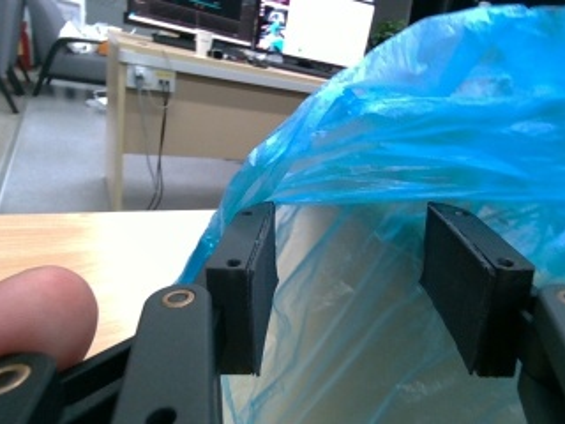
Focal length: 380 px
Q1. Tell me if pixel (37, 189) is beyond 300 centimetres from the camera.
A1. No

